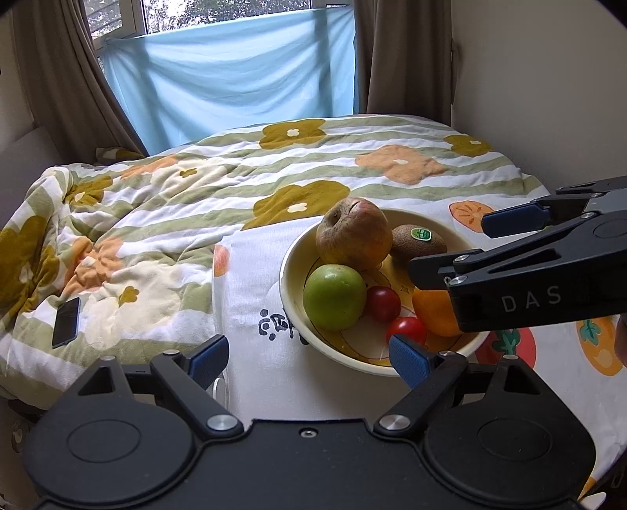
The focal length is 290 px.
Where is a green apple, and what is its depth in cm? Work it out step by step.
Pixel: (334, 294)
Edges: (329, 329), (339, 264)
Span in pixels = √((339 - 329)² + (329 - 264)²) = 66 px
Actual span ≈ 5.1 cm
Depth = focal length · actual span / span in pixels = 290 · 5.1 / 66 = 22.4 cm
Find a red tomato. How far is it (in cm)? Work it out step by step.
Pixel: (382, 300)
Edges: (381, 322), (385, 286)
Span in pixels = √((385 - 381)² + (322 - 286)²) = 36 px
Actual span ≈ 3.0 cm
Depth = focal length · actual span / span in pixels = 290 · 3.0 / 36 = 24.2 cm
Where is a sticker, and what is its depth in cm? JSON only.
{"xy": [423, 234], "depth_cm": 26.4}
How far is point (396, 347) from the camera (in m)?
0.133
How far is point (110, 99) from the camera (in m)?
1.011
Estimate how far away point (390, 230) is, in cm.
25.8
